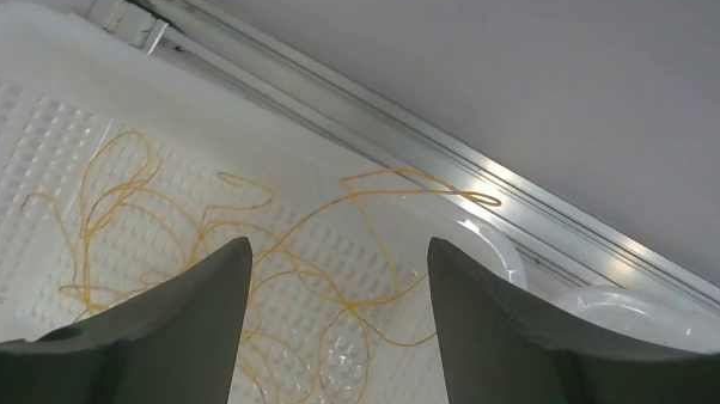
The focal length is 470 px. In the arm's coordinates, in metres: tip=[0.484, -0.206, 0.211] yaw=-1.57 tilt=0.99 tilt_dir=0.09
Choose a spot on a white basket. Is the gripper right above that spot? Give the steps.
White basket: pixel (49, 86)
Going straight down, the gripper lands at: (378, 252)
Gap right in the picture ≈ -0.221 m
Gap up in the picture ≈ 0.114 m
Picture right, in the arm's axes = (cos(yaw), sin(yaw)) = (cos(-1.57), sin(-1.57)) = (0.001, -1.000)
Picture up, in the arm's axes = (-sin(yaw), cos(yaw)) = (1.000, 0.001)
Move = gap right × picture right + gap up × picture up = -0.221 × (0.001, -1.000) + 0.114 × (1.000, 0.001) = (0.114, 0.221) m
Target = tip + move = (0.484, -0.206) + (0.114, 0.221) = (0.598, 0.015) m
Length of the move = √(0.114² + 0.221²) = 0.249 m
Lined up (within 0.02 m)? 0.249 ≥ 0.02, so no
